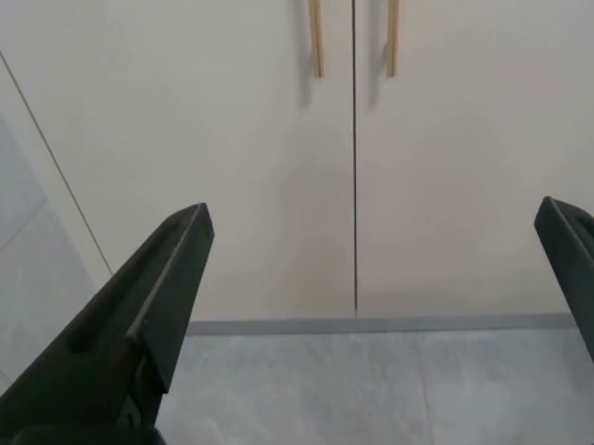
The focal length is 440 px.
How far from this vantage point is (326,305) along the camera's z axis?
0.721 m

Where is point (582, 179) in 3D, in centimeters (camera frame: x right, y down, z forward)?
(37.4, -5.7, 53.3)

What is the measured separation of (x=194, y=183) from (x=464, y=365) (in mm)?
561

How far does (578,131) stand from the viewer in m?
0.493

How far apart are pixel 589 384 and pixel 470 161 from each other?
0.497 metres

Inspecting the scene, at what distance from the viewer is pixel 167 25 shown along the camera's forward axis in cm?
46.6

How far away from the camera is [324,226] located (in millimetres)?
618

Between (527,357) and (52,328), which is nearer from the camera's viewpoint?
(52,328)

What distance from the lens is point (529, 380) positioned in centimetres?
71.9

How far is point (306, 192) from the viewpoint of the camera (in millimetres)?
583

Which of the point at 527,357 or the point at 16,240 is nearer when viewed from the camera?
the point at 16,240

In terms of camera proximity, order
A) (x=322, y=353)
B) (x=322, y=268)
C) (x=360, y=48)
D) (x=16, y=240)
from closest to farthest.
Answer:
1. (x=360, y=48)
2. (x=16, y=240)
3. (x=322, y=268)
4. (x=322, y=353)

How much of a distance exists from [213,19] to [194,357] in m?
0.603

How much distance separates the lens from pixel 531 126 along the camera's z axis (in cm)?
49.6

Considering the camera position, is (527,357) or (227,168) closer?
(227,168)

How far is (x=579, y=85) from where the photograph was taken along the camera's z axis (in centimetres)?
46.1

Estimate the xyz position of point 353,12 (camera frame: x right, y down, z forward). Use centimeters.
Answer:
(5.8, -21.2, 44.2)

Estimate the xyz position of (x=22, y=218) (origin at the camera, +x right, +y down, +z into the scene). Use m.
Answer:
(-0.338, -0.004, 0.570)

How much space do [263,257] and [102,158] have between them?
250mm

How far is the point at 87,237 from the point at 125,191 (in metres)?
0.110

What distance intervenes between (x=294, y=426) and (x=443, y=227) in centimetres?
41.3

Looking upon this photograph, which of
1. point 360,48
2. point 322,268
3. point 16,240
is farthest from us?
point 322,268

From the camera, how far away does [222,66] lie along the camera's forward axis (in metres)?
0.488
